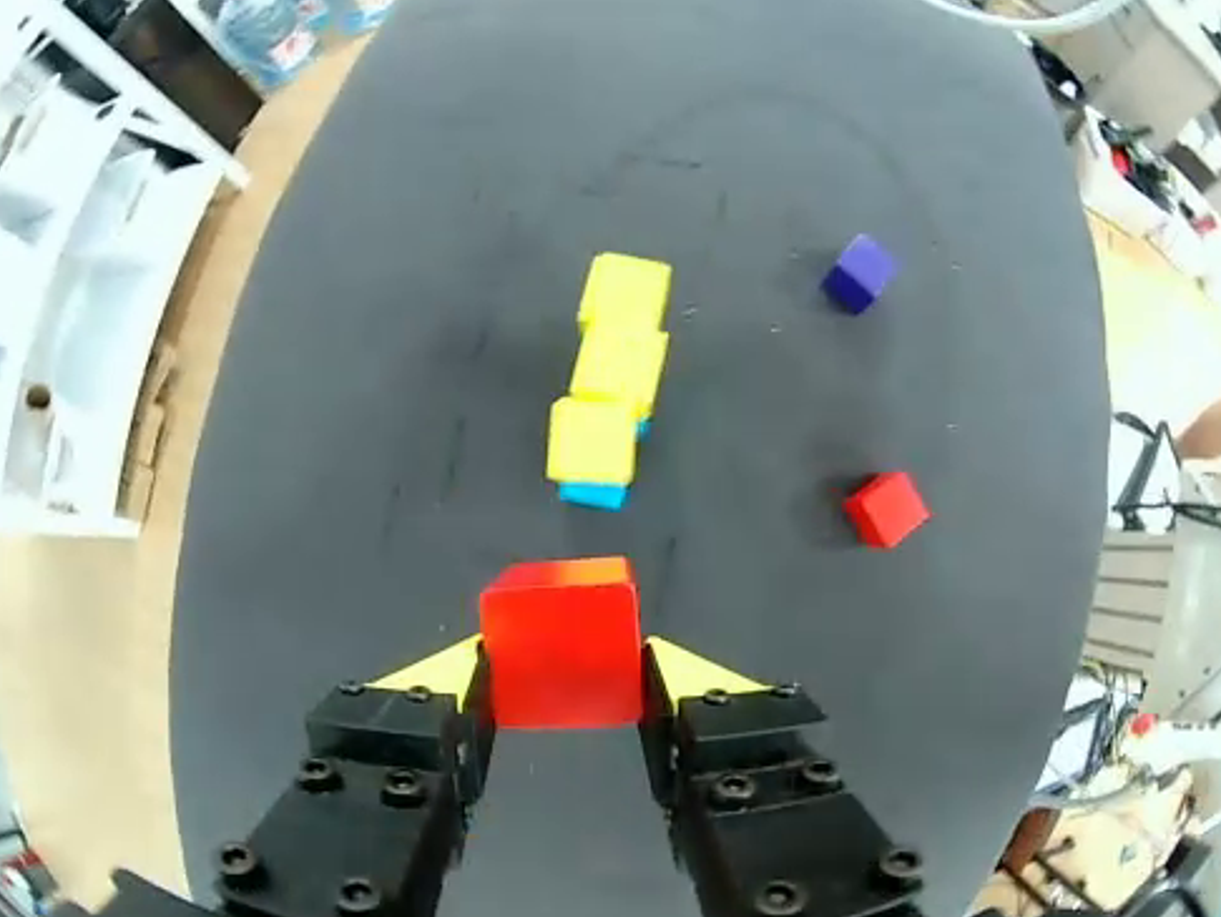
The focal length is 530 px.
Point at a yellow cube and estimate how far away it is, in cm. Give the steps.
Pixel: (594, 433)
Edge pixels: (548, 438), (633, 444)
Span in the image = √((633 − 548)² + (444 − 438)²) = 85 px
Physical span ≈ 3.2 cm
Depth = focal length × physical span / span in the image = 530 × 3.2 / 85 = 20.0 cm
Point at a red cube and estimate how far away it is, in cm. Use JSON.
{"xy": [558, 621], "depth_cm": 9.9}
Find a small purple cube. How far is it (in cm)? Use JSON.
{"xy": [868, 267], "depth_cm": 25.1}
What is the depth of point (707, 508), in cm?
27.7
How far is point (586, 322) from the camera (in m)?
0.211
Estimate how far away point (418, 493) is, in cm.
30.2
